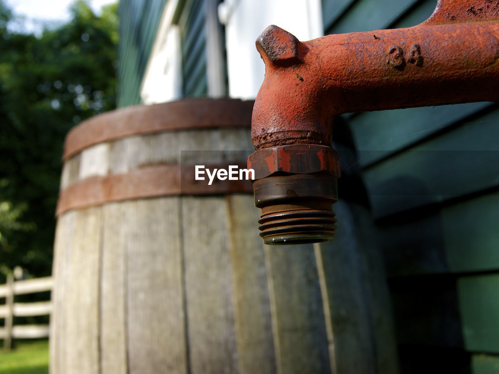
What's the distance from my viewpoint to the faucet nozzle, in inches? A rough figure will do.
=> 12
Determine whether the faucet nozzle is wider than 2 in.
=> No.
